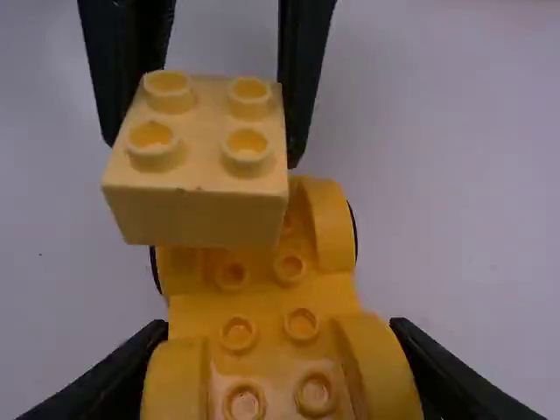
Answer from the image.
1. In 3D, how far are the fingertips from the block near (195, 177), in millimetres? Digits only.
56
